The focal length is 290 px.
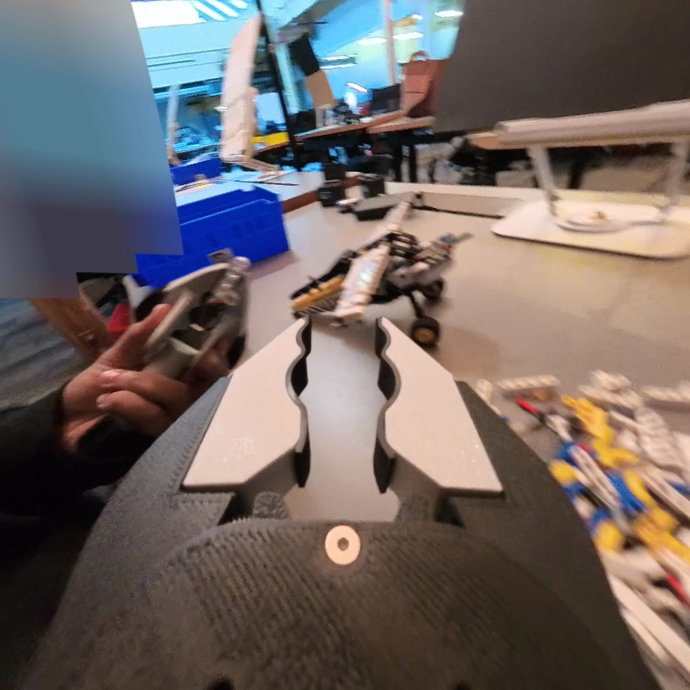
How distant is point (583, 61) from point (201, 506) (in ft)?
1.68

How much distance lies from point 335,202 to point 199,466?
2.734 feet

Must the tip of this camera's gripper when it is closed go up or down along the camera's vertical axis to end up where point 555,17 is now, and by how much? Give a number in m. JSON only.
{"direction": "up", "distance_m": 0.356}

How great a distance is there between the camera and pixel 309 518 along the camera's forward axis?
0.19 m

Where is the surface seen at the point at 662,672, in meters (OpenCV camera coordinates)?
(0.131, 0.135, 0.119)

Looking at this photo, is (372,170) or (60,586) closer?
(60,586)

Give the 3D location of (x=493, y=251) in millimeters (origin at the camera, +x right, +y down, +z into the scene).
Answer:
(218, -138, 426)

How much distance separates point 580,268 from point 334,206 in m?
0.61

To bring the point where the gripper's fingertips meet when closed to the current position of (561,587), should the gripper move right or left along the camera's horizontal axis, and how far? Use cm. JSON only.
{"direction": "right", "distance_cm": 3.6}

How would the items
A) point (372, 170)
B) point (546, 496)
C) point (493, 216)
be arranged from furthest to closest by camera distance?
1. point (372, 170)
2. point (493, 216)
3. point (546, 496)

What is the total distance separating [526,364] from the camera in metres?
0.26

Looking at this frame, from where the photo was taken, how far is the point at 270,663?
0.125 ft

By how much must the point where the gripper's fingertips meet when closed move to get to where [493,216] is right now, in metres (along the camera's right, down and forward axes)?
(0.273, -0.221, 0.379)

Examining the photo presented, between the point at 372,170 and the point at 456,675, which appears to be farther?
the point at 372,170

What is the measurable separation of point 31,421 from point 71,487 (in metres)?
0.06

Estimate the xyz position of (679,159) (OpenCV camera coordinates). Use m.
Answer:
(0.362, -0.201, 0.313)

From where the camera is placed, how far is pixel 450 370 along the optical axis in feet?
0.88

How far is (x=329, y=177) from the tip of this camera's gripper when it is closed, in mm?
783

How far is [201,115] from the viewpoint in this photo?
5.00 metres

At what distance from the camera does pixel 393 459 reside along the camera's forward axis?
71 mm

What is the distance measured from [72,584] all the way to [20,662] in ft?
0.64

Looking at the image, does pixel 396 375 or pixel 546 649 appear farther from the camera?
pixel 396 375

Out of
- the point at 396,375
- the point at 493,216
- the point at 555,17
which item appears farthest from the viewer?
the point at 493,216

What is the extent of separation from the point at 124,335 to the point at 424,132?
245.9 centimetres

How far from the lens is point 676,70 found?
265 mm

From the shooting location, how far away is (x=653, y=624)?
125mm

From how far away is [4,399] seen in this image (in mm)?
1696
